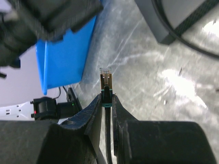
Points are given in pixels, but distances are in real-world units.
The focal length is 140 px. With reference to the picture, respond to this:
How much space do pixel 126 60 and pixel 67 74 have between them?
226 mm

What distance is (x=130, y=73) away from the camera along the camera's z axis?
0.272 meters

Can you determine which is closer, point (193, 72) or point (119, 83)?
point (193, 72)

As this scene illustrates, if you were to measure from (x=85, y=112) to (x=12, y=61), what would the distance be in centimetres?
22.7

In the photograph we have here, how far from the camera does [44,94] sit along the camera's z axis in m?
0.410

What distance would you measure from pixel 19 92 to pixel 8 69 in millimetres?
149

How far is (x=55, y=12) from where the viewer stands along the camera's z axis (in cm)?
16.9

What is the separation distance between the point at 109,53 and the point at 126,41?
0.067 meters

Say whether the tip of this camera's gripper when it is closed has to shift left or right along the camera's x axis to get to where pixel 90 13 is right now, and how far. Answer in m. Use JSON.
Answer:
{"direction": "left", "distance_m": 0.024}

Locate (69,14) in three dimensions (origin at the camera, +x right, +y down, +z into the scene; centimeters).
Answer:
(-5.4, -8.6, 17.1)

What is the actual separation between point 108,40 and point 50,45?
0.147 metres

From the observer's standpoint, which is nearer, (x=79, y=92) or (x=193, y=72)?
(x=193, y=72)

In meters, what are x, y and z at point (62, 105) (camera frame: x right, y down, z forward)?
(-0.181, 0.089, 0.492)

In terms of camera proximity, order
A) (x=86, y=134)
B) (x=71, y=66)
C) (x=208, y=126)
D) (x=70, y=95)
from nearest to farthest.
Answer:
(x=86, y=134)
(x=208, y=126)
(x=71, y=66)
(x=70, y=95)

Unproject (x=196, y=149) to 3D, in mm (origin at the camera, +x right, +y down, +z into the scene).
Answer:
(19, 15, 30)

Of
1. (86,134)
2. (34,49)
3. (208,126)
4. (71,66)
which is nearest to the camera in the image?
(86,134)

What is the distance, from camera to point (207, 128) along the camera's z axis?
0.160 meters

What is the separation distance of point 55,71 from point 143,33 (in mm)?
272

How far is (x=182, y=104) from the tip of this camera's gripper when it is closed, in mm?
110

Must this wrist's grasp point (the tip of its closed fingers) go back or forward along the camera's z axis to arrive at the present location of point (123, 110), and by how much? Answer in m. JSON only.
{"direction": "back", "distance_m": 0.052}

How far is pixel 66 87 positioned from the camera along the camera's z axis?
63.7 cm

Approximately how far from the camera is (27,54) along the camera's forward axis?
61.2cm

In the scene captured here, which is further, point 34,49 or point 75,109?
point 34,49

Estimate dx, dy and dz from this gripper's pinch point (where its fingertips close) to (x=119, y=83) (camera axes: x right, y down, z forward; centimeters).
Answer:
(2.2, -1.4, 15.5)

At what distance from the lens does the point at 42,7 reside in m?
0.163

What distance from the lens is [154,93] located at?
224mm

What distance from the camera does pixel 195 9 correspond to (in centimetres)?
14.8
